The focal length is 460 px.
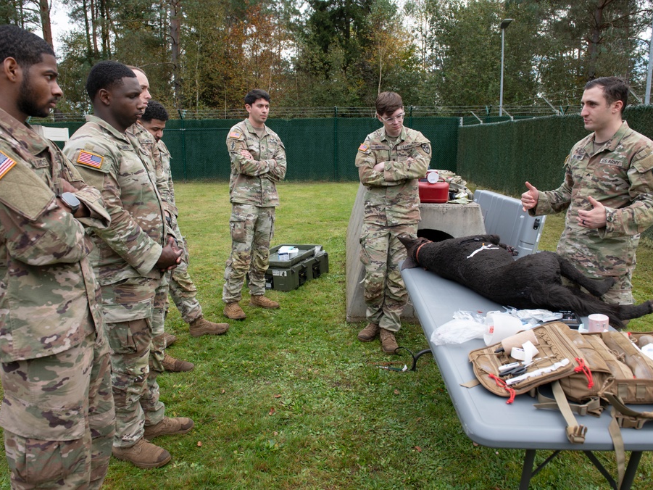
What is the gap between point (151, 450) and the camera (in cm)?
281

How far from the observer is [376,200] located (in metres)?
4.36

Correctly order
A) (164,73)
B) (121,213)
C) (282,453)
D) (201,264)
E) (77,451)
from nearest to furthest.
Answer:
(77,451) → (121,213) → (282,453) → (201,264) → (164,73)

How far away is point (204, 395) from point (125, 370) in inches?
43.1

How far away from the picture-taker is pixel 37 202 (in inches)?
64.8

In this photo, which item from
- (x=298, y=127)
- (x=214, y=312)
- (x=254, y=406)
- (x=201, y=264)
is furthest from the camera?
(x=298, y=127)

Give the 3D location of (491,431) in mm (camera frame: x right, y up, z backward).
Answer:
(596, -673, -1664)

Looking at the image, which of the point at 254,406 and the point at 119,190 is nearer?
the point at 119,190

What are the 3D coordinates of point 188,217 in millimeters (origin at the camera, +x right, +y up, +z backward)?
(-3262, 641, -10805)

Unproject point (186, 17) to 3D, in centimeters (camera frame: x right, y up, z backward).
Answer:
(-806, 1312, -2641)

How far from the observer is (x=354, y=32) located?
1215 inches

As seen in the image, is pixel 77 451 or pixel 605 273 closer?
pixel 77 451

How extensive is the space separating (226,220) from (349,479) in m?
8.32

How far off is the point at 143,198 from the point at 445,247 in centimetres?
217

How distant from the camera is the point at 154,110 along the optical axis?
4.64 metres

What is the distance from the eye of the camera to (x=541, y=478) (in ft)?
8.61

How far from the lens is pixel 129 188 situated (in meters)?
2.54

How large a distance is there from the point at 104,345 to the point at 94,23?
103 feet

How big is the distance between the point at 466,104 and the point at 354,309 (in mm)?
30886

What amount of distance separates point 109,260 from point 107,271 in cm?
6

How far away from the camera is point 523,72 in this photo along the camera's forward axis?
3295 cm

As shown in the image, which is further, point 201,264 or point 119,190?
point 201,264

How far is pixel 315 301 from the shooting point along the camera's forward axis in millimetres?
5562
